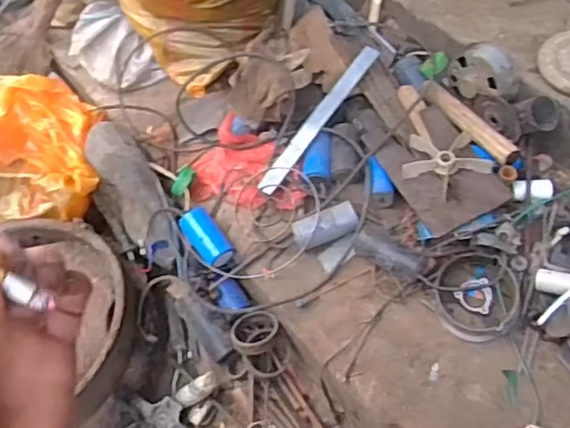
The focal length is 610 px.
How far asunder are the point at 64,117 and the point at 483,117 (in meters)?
0.773

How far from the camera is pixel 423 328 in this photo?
0.911 meters

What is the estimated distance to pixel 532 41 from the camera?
100.9cm

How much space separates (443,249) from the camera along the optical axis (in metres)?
0.954

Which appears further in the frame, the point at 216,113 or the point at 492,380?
the point at 216,113

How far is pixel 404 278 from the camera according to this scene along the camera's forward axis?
36.53 inches

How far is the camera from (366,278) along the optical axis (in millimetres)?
968

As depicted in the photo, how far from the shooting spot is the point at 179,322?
115.2cm

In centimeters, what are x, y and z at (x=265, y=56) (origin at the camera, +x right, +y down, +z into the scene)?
(-3.2, -27.8, 105.6)

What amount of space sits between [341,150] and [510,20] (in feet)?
1.294

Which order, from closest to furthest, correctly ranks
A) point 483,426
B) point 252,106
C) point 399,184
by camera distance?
point 483,426
point 399,184
point 252,106

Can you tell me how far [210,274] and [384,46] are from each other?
552mm

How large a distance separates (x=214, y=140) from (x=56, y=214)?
0.313m

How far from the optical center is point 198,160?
1176 mm

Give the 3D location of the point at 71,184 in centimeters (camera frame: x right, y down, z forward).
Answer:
(-38.1, -5.8, 114.4)

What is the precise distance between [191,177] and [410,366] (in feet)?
1.703

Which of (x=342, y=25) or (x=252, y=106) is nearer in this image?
(x=252, y=106)

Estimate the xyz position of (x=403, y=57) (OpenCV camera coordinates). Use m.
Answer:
(0.237, -0.312, 1.170)

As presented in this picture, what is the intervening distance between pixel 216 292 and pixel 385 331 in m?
0.338

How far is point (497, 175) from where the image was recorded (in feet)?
3.196

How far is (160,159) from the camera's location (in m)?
1.205

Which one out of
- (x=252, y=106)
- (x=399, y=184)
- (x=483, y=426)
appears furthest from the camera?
(x=252, y=106)

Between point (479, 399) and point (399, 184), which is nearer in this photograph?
point (479, 399)
